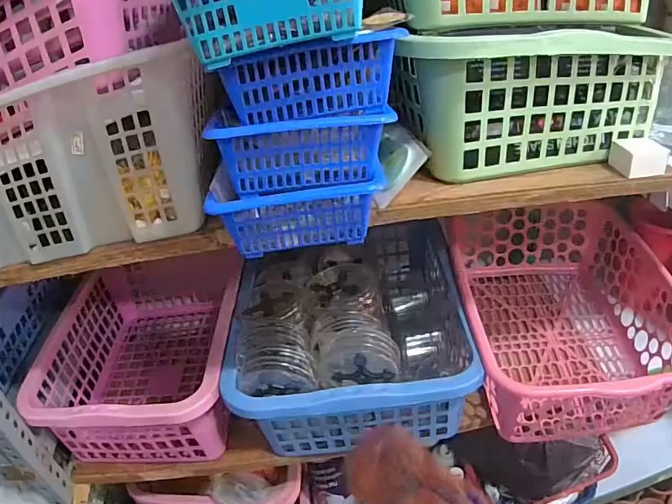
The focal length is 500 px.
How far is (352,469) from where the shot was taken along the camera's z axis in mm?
410

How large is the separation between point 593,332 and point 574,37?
54.2cm

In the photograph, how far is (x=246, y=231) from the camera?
36.7cm

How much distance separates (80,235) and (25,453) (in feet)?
1.13

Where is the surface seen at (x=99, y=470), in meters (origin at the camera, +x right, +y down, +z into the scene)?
(-0.361, 0.309, 0.626)

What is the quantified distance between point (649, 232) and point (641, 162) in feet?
1.14

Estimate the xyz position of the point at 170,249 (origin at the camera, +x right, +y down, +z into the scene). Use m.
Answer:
(-0.151, -0.004, 0.436)

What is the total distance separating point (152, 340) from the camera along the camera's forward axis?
0.87 m

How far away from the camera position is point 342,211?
1.197 ft

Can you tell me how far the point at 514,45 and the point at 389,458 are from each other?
1.162ft

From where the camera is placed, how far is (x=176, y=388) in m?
0.76

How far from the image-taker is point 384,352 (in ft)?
1.76

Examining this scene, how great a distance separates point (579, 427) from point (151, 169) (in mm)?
576

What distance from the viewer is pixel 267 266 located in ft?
2.58

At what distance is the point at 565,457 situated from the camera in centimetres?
71.3

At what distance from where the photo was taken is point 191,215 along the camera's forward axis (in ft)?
1.36

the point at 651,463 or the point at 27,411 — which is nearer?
the point at 27,411

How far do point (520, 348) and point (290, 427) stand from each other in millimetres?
367

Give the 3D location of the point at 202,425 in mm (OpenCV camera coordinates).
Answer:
(-172, 212, 583)
